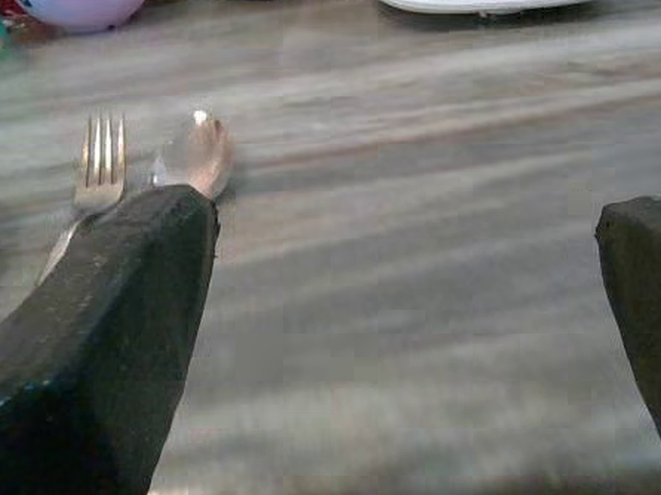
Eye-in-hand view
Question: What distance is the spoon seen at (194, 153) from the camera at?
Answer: 29.5 centimetres

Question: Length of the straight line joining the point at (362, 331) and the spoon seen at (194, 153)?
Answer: 14.0 centimetres

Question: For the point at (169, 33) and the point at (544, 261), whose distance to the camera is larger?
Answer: the point at (169, 33)

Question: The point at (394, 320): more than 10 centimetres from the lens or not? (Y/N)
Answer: Y

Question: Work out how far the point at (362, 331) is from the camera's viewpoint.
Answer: 20.3 centimetres

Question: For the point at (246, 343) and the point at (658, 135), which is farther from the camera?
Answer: the point at (658, 135)

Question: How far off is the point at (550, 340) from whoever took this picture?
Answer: 18.8 centimetres

